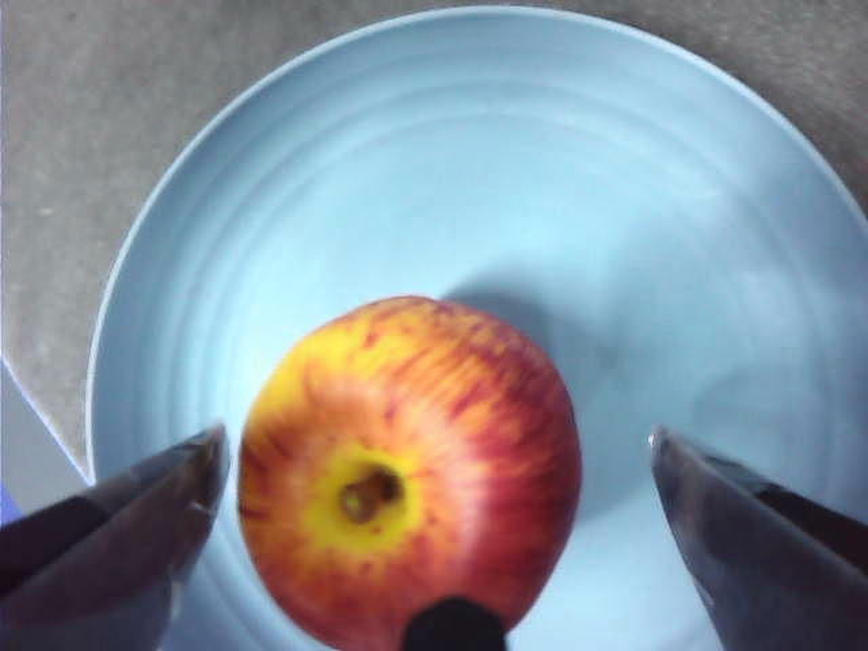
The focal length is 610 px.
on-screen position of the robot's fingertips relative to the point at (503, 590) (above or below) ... above
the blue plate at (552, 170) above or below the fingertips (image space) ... above
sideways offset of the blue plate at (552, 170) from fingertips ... right by 2.8 cm
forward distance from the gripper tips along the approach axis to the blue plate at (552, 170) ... 4.7 cm
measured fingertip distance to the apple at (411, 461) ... 3.1 cm
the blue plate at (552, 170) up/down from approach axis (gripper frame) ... up by 5.2 cm
